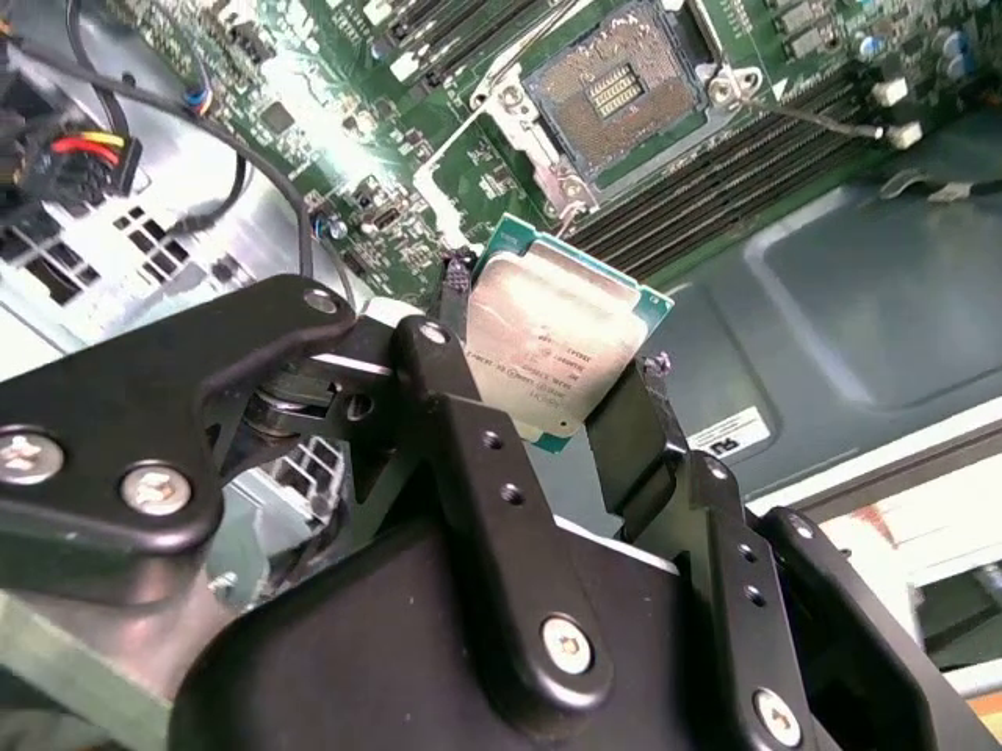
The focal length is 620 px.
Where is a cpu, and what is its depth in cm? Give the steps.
Location: (556, 332)
Edge pixels: (469, 300), (617, 378)
Size in the image = √((617 - 469)² + (378 - 300)²) = 167 px
Actual size ≈ 4.2 cm
Depth = focal length × actual size / size in the image = 620 × 4.2 / 167 = 15.6 cm
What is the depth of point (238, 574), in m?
0.28
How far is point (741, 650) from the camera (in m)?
0.08
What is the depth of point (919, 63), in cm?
24.4
